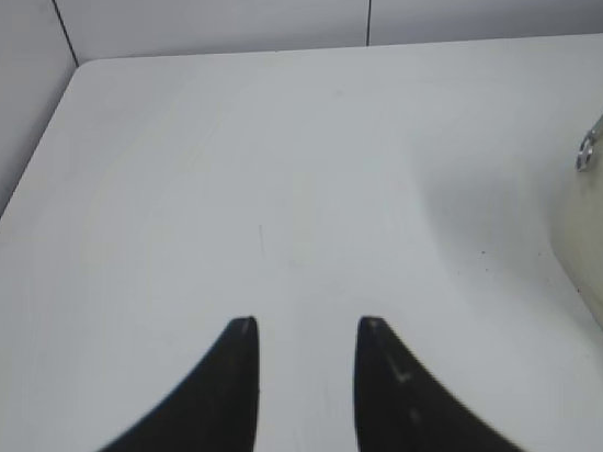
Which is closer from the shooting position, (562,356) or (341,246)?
(562,356)

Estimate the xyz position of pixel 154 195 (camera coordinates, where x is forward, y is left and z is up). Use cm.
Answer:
(52.5, 14.4, 3.0)

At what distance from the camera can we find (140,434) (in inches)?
2.93

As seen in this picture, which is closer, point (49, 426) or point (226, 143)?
point (49, 426)

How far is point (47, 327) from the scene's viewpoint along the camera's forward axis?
42.4cm

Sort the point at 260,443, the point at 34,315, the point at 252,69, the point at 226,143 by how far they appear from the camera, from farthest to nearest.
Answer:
the point at 252,69, the point at 226,143, the point at 34,315, the point at 260,443

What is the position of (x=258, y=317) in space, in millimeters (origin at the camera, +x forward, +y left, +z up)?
(425, 34, -72)

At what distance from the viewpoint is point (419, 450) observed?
0.235 feet

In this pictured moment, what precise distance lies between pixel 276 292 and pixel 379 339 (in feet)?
1.115

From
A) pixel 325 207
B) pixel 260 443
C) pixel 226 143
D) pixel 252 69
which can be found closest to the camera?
pixel 260 443

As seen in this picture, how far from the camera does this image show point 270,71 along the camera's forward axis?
67.6 centimetres

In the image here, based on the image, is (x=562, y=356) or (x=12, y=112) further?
(x=12, y=112)

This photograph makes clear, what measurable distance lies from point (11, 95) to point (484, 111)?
0.513m

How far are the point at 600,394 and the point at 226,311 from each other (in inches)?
10.71

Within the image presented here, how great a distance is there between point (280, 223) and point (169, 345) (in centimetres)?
14.8

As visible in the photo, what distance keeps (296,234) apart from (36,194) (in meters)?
0.263

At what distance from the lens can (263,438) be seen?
36.1 centimetres

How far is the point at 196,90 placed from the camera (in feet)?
2.137

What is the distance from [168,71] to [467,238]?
1.415 feet

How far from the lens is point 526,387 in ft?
1.252

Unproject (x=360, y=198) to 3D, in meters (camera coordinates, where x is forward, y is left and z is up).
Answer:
(0.515, -0.056, 0.027)

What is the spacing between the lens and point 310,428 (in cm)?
36.5

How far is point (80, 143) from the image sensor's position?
23.09 inches
